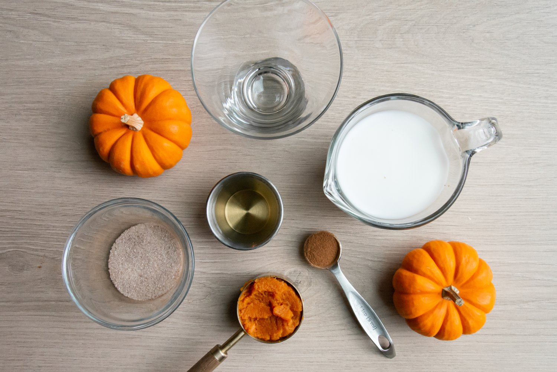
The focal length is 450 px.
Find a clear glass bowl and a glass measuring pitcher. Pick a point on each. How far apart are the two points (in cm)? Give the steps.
Clear glass bowl: at (96, 271), depth ≈ 38.2 cm
Glass measuring pitcher: at (448, 154), depth ≈ 33.0 cm
Difference across the image ≈ 29.3 cm
Depth difference = 38.2 − 33.0 = 5.2 cm
Distance = √(difference across the image² + depth difference²) = √(29.3² + 5.2²) = 29.8 cm
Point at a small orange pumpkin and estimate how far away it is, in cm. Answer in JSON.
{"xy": [444, 289], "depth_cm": 35.2}
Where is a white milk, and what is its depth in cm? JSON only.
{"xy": [392, 164], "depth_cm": 32.7}
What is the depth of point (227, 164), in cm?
38.4
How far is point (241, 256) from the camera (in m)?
0.382
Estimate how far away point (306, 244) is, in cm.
37.3
